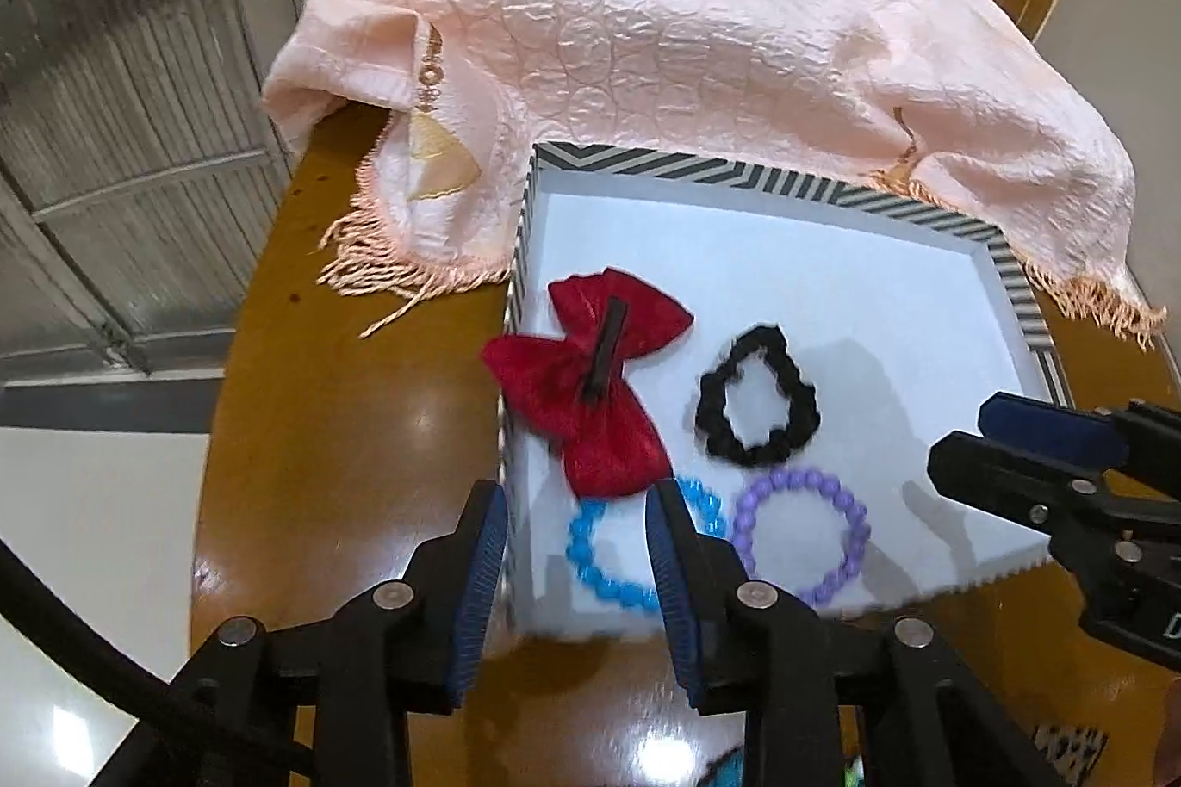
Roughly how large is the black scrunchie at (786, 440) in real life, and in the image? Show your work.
Real size ~ 5.3 cm
Opposite edges: (725, 359), (784, 461)
Size in the image = sqrt((784 - 725)**2 + (461 - 359)**2) = 118 px
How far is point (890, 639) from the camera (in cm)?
6.3
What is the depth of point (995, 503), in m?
0.101
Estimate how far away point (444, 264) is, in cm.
25.2
